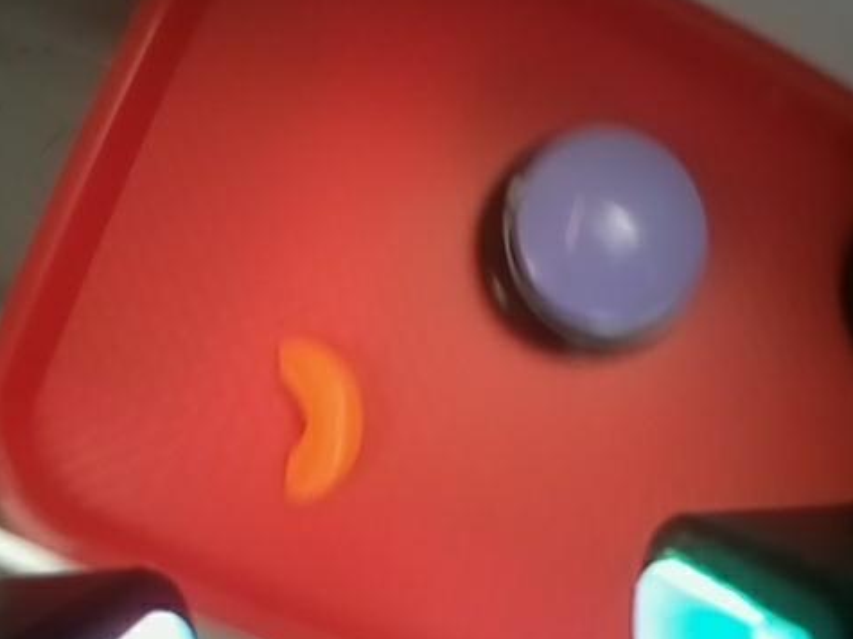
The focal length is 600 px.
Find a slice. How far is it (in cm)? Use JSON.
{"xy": [316, 417], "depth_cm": 22.2}
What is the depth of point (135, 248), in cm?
22.3
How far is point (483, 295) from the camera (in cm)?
23.6
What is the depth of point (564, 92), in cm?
24.0
